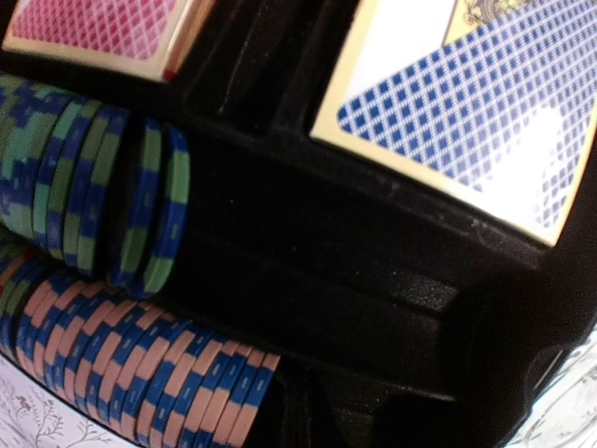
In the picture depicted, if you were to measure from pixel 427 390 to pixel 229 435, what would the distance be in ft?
0.17

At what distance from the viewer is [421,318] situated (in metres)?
0.08

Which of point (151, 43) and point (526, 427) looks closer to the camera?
point (151, 43)

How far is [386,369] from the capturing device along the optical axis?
7.4cm

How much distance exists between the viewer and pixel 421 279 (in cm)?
8.0

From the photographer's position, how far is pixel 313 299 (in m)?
0.08

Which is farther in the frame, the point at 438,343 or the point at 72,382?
the point at 438,343

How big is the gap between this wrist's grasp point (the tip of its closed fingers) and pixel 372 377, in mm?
31

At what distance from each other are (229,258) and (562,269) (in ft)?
0.28

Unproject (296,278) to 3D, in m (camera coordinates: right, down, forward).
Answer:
(0.000, 0.015, 0.082)

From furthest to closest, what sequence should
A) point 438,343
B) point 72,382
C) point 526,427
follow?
point 526,427, point 438,343, point 72,382

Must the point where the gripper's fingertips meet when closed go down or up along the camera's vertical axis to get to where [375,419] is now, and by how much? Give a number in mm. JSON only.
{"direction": "down", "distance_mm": 17}

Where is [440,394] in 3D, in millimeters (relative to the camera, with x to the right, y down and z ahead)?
(40, 48, 73)

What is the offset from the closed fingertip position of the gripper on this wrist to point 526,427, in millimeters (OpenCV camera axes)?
(109, 47, 6)

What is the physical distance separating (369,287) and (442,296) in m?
0.02

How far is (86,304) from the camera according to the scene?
0.06m

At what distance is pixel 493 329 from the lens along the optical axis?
73mm

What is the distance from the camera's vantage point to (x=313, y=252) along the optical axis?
3.21 inches

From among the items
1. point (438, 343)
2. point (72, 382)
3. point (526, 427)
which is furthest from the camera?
point (526, 427)

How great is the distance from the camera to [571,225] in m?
0.06

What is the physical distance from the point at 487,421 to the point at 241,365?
69 mm

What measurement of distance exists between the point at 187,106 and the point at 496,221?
0.07m

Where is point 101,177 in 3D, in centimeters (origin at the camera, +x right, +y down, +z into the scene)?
(-3.5, -0.7, 4.9)

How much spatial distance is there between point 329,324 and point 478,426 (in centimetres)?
5.4

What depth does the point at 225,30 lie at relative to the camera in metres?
0.06

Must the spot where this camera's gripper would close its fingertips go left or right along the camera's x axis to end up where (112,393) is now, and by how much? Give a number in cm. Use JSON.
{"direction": "left", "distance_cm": 4.1}

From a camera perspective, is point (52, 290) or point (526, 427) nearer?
point (52, 290)
